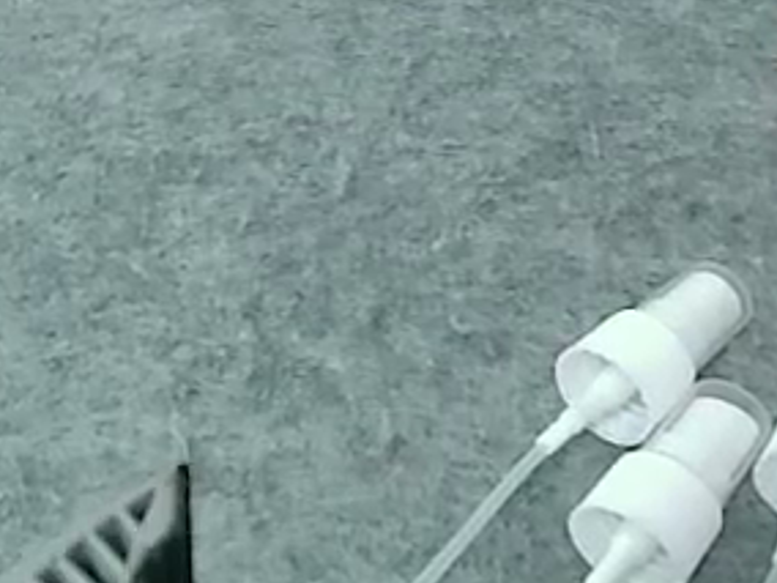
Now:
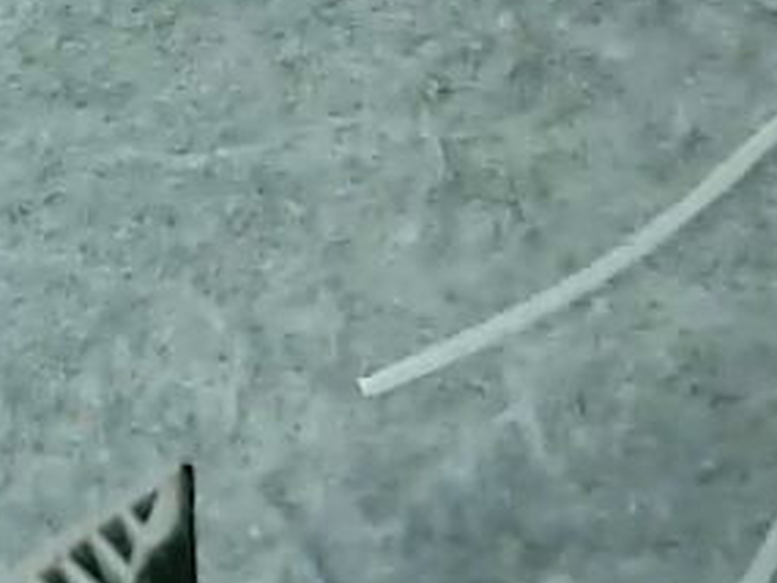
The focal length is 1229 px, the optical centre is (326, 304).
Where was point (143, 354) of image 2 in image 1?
out of view
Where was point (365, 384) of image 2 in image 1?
out of view
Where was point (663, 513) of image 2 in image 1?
out of view
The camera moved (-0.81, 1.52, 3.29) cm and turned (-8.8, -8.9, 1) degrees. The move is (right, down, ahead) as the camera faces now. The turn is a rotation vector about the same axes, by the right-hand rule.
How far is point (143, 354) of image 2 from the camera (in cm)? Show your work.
Match in image 1: out of view, so can't triangulate
Estimated depth ≈ 18.4 cm
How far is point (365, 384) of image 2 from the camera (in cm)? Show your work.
Match in image 1: out of view, so can't triangulate
Estimated depth ≈ 17.5 cm
